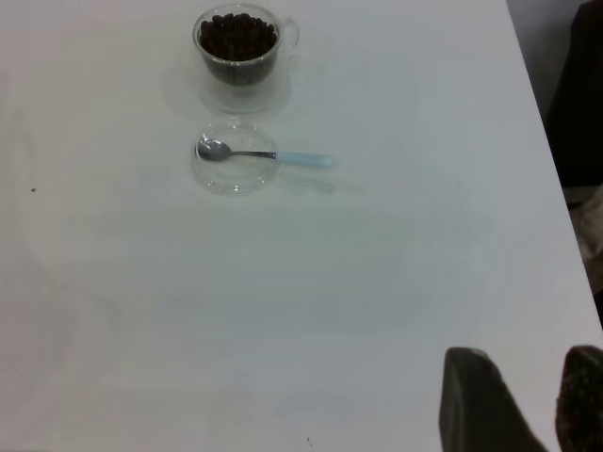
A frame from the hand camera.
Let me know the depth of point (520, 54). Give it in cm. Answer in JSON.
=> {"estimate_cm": 65.8}
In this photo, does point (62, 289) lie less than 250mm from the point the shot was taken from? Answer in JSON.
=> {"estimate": false}
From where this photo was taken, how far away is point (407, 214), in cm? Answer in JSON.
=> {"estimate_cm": 54.5}
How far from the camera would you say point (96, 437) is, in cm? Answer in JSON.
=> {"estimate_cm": 44.0}
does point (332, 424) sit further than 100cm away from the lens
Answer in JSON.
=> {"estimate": false}
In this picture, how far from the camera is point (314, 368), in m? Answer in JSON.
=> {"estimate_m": 0.468}
